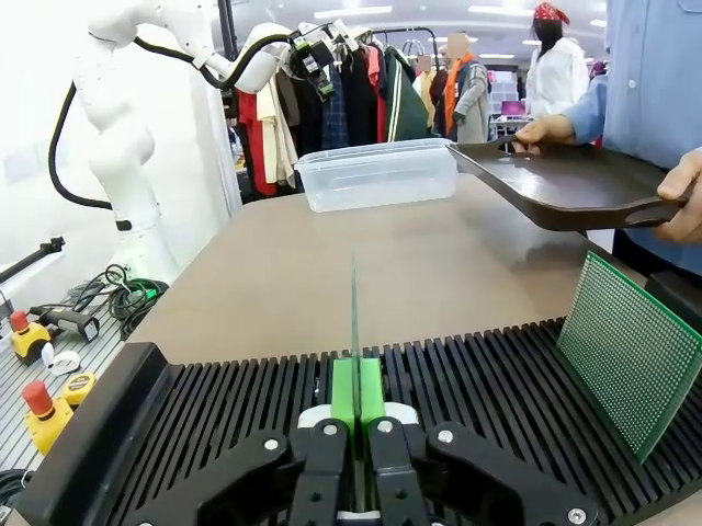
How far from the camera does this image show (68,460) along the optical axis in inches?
6.61

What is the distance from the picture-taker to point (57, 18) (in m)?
1.407

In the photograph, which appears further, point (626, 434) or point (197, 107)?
point (197, 107)

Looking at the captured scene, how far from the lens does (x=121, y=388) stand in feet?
0.766

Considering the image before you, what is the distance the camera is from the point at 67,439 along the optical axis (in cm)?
18.4

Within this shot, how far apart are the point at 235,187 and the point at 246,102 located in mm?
546

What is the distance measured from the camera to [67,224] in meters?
1.882

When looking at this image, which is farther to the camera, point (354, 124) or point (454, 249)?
point (354, 124)

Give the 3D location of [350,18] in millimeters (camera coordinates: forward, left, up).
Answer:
(4955, 14, 3688)

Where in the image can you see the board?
(355,319)

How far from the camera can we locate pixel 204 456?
0.673 ft

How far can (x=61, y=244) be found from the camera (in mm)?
1118

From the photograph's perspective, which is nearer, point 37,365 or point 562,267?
point 562,267

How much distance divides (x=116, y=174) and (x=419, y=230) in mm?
656

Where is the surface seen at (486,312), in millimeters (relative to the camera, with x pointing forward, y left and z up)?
(359, -128, -40)

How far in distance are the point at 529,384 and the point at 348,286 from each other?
255 millimetres

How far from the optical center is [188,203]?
189.6 cm

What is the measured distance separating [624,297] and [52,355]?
793 millimetres
